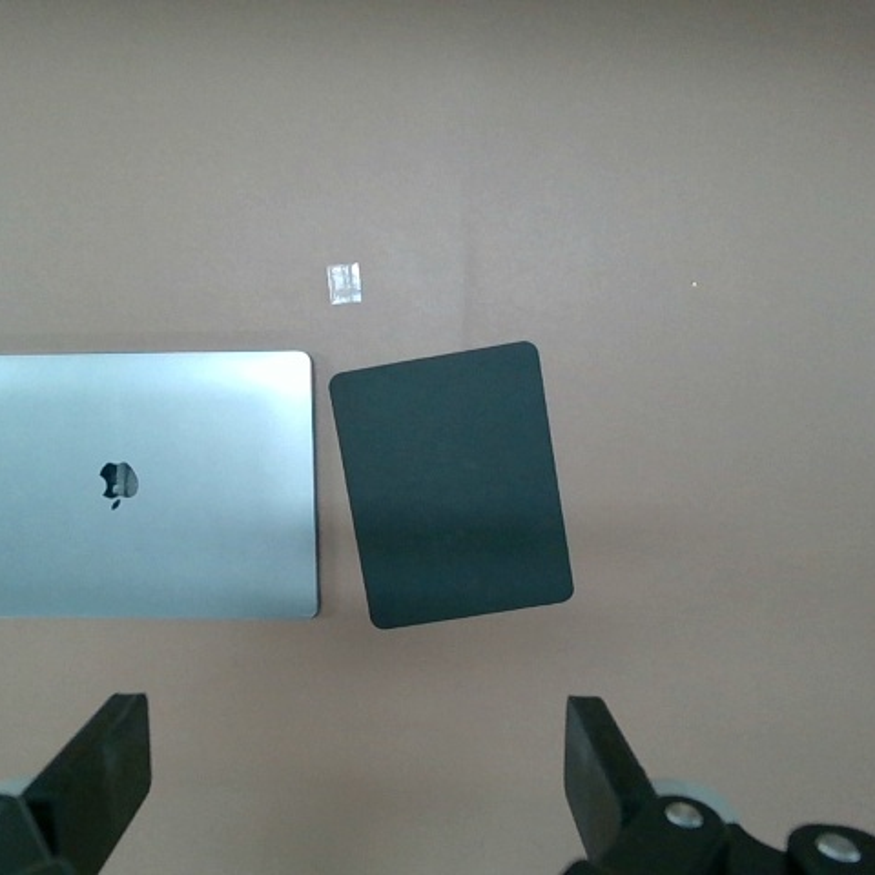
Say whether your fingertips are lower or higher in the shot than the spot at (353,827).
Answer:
higher
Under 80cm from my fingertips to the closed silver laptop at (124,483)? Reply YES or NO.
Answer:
YES
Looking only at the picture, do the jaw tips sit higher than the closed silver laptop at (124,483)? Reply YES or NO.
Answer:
NO
